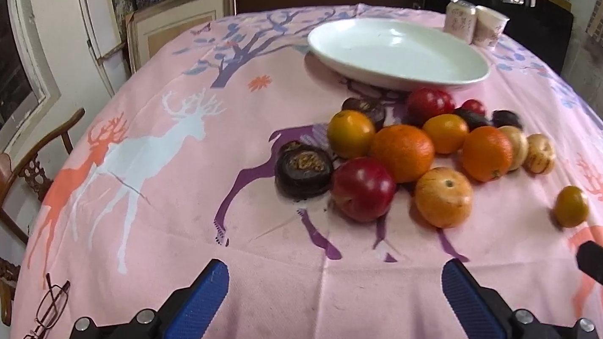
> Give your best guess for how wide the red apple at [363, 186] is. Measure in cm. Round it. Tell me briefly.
Around 4 cm across.
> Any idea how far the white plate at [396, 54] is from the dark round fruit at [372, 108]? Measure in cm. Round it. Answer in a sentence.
They're about 18 cm apart.
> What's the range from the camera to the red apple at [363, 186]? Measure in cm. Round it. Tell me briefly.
Around 15 cm.
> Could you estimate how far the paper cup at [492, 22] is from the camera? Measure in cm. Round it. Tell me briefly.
Maybe 37 cm.
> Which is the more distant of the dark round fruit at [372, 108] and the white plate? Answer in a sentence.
The white plate is the more distant one.
